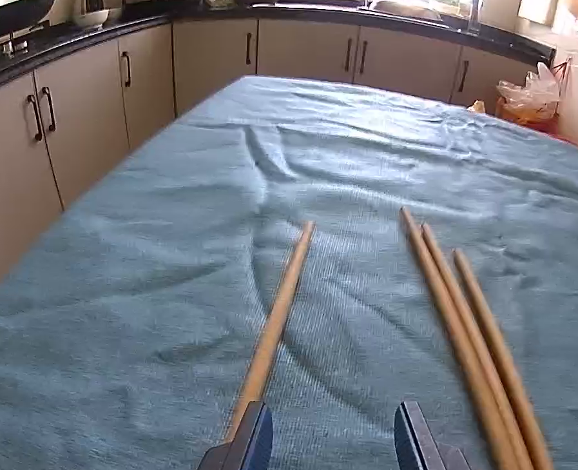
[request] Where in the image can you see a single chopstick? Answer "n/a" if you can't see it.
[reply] <277, 320>
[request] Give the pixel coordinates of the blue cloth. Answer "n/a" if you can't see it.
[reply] <145, 281>
